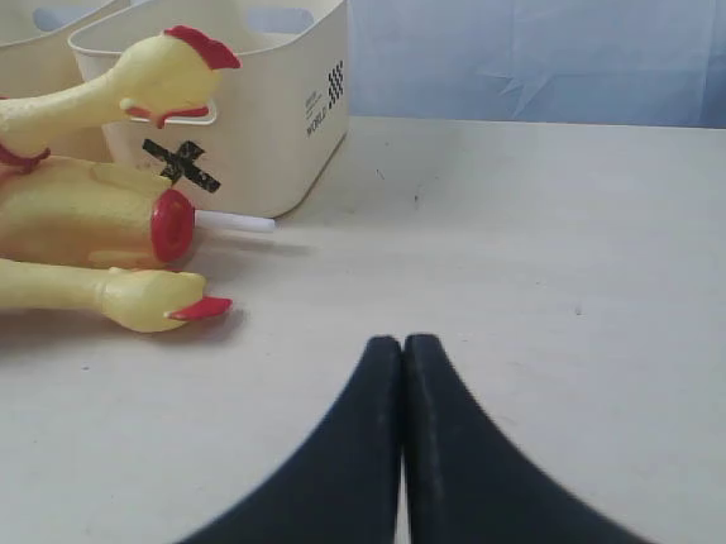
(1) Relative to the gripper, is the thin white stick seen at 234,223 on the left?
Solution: yes
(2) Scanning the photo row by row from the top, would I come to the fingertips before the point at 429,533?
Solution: yes
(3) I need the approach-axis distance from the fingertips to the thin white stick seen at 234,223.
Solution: 36.5 centimeters
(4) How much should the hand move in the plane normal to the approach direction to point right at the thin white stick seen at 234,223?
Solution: 13.0 centimeters left / 10.9 centimeters down
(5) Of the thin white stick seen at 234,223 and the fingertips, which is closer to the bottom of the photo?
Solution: the fingertips
